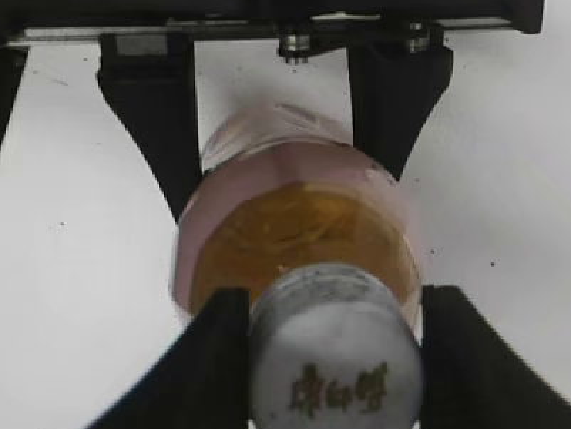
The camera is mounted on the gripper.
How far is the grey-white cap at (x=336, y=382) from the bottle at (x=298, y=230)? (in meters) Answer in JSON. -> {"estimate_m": 0.043}
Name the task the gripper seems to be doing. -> grasping a drink bottle
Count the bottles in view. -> one
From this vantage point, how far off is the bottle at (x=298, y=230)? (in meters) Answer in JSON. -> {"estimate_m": 0.143}
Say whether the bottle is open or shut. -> shut
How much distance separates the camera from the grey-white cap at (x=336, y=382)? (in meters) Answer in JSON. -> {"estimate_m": 0.107}
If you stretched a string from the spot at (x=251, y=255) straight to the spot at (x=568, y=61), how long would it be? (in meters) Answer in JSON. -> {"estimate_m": 0.241}
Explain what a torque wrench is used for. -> It tightens a nut or bolt to a specific torque.
